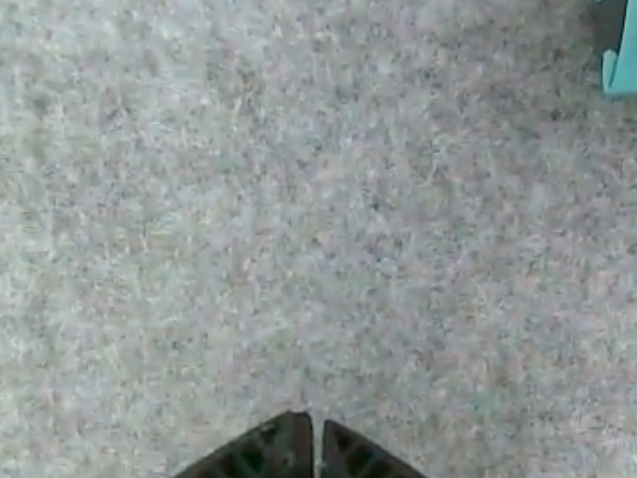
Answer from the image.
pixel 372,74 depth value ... 229 millimeters
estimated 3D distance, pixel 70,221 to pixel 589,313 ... 152 millimeters
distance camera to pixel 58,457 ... 239 millimeters
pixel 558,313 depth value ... 233 millimeters
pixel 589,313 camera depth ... 233 millimeters
